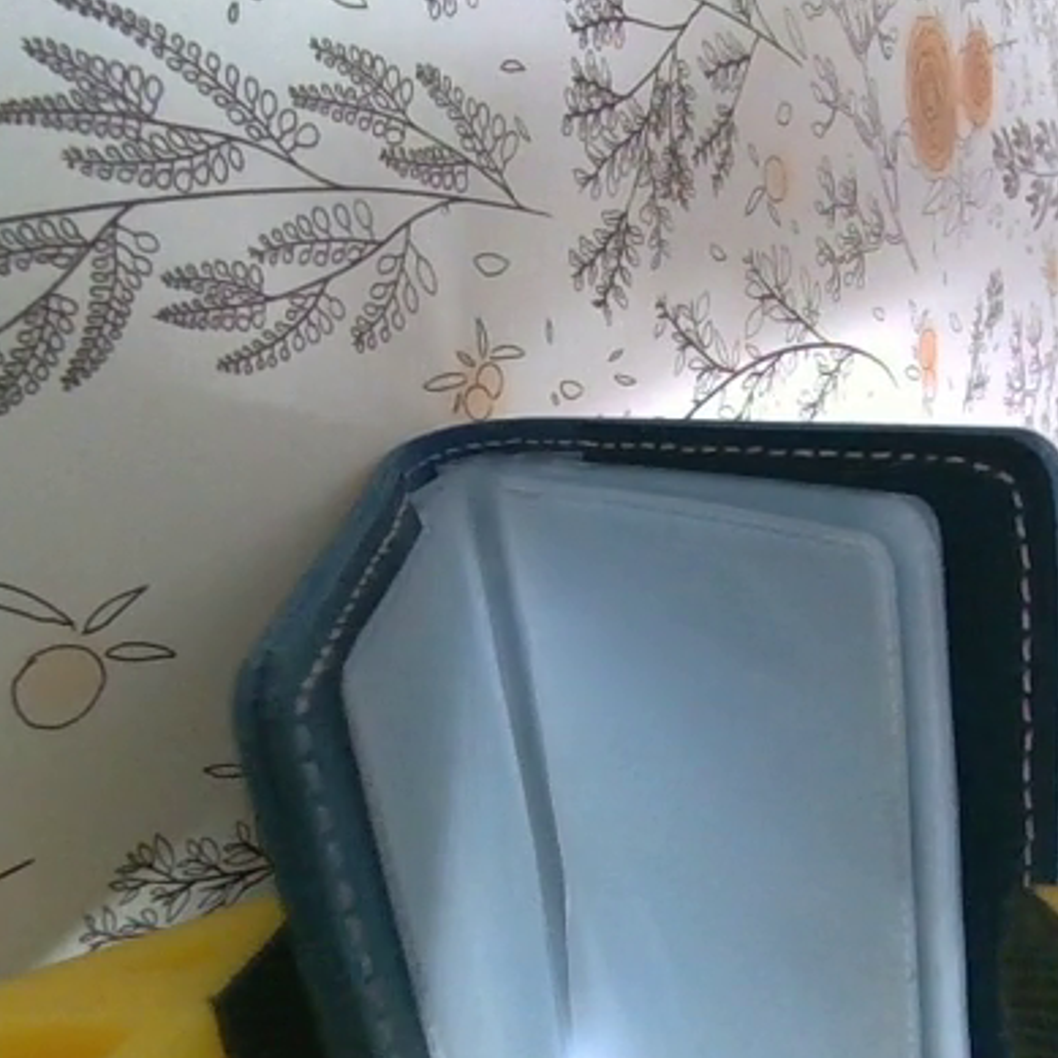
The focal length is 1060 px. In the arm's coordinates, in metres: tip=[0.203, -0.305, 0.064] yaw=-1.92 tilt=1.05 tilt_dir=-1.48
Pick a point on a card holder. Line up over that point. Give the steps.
Card holder: at (700, 795)
Going straight down, the gripper lands at: (488, 890)
Error right in the picture: about 0.018 m
Error up in the picture: about 0.007 m
Picture right, in the arm's axes = (cos(yaw), sin(yaw)) = (cos(-1.92), sin(-1.92)) = (-0.342, -0.940)
Picture up, in the arm's axes = (-sin(yaw), cos(yaw)) = (0.940, -0.342)
Move = error right * picture right + error up * picture up = 0.018 * (-0.342, -0.940) + 0.007 * (0.940, -0.342) = (0.000, -0.019) m
Target = tip + move = (0.203, -0.305) + (0.000, -0.019) = (0.203, -0.324) m
Distance to move = sqrt(0.000^2 + (-0.019)^2) = 0.019 m
Lined up already (within 0.02 m)? 0.019 < 0.02, so yes
